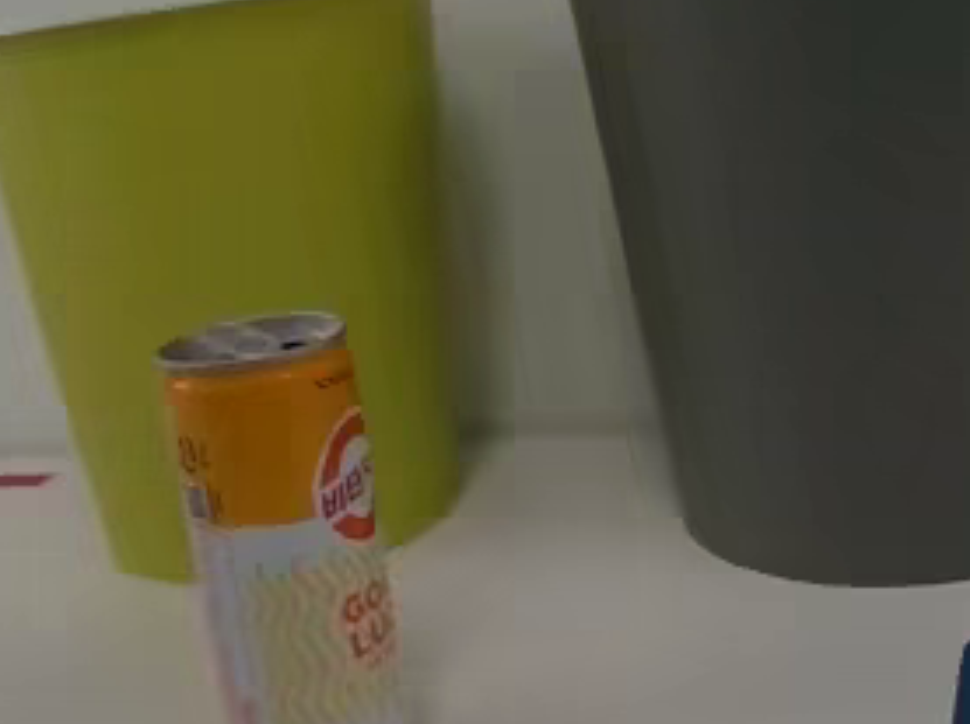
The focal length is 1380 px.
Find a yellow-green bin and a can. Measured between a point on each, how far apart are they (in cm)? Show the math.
Yellow-green bin: at (134, 190), depth ~ 50.0 cm
Can: at (274, 459), depth ~ 35.5 cm
Gap in the image plane ~ 10.7 cm
Depth gap = 50.0 - 35.5 = 14.5 cm
Total distance = sqrt(gap in the image plane**2 + depth gap**2) = sqrt(10.7**2 + 14.5**2) = 18.0 cm
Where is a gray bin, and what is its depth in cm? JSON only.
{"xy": [870, 236], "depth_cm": 43.3}
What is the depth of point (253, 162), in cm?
49.9
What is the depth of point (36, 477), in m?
0.73
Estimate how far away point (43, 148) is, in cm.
50.7
